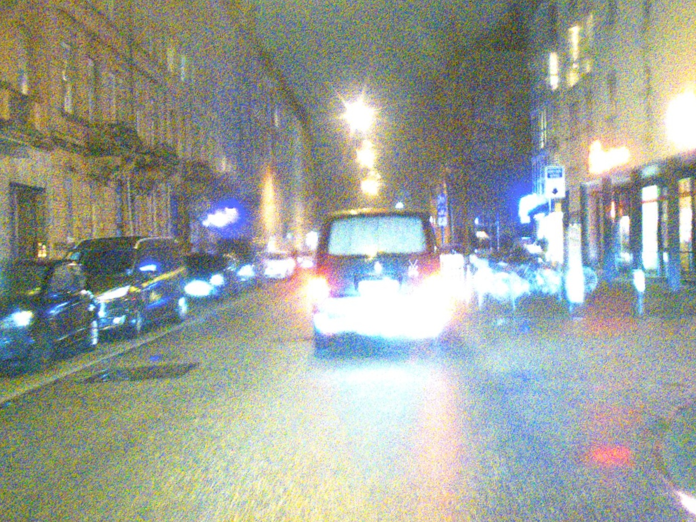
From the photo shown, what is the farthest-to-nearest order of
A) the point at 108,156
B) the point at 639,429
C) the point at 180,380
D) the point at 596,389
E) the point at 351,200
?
the point at 108,156 > the point at 351,200 > the point at 180,380 > the point at 596,389 > the point at 639,429

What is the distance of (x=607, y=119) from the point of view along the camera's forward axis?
27009 mm

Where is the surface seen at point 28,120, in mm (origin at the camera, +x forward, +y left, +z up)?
(21911, 7776, 3272)

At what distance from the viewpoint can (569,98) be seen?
3252 centimetres

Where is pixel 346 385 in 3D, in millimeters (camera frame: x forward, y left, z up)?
(9520, 12, -1278)

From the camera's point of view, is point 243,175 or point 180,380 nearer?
point 180,380

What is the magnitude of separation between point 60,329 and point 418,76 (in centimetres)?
3191

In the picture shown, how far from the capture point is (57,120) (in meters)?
25.4

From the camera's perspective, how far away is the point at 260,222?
67.2 m

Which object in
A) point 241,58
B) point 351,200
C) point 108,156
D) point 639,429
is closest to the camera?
point 639,429

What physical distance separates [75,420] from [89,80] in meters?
21.6

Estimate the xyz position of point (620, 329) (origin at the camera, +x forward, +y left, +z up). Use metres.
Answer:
(14.61, -4.61, -1.10)

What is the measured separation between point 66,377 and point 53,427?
3710 millimetres

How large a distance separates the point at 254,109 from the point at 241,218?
10.2 meters

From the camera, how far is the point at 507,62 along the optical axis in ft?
221

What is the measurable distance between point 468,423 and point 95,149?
22.5 m

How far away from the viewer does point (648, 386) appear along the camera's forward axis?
29.0 feet

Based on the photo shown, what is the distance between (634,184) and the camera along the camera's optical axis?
2454cm

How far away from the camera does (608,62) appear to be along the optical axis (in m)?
26.9

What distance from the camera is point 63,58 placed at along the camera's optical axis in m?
26.0

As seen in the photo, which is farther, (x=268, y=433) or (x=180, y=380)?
(x=180, y=380)

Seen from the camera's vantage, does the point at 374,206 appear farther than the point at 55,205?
No

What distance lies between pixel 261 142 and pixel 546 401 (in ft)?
203
